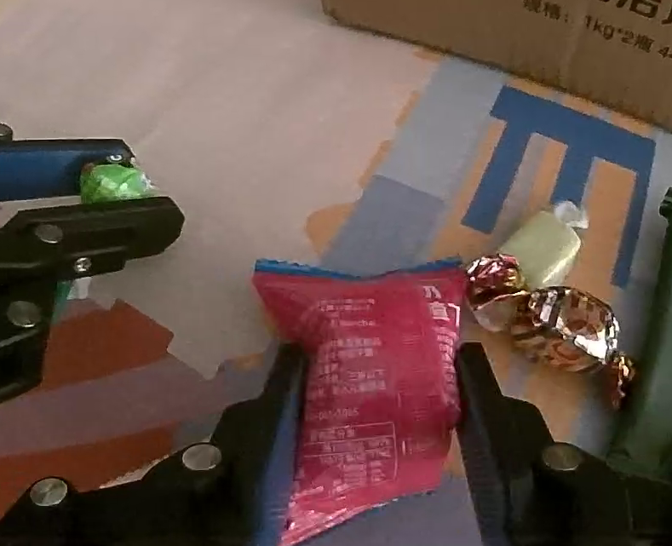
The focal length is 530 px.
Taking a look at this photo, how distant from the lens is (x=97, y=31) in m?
0.229

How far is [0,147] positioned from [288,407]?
108mm

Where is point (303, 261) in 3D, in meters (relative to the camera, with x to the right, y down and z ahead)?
(-0.010, -0.003, 0.157)

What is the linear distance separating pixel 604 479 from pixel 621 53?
136mm

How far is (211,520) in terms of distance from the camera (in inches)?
2.70

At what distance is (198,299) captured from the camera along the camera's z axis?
0.156 meters

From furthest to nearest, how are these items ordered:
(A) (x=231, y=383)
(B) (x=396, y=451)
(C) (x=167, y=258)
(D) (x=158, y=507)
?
(C) (x=167, y=258) > (A) (x=231, y=383) > (B) (x=396, y=451) > (D) (x=158, y=507)

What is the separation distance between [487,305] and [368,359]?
0.041m

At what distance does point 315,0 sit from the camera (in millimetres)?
213

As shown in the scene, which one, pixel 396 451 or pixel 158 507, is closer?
pixel 158 507

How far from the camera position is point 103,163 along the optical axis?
14.7 centimetres

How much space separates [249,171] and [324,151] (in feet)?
0.087

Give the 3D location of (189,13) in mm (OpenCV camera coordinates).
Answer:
(-73, -122, 222)

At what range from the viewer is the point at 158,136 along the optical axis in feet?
0.616

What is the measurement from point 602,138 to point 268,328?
128 millimetres

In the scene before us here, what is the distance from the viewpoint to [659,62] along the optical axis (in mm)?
135

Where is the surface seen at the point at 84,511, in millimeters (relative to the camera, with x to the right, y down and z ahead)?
(-39, 37, 68)

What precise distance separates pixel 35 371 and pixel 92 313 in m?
0.076

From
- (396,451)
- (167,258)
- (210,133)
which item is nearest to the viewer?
(396,451)

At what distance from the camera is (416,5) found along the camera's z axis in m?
0.170

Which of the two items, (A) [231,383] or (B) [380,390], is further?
(A) [231,383]

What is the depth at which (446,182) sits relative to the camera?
162 millimetres
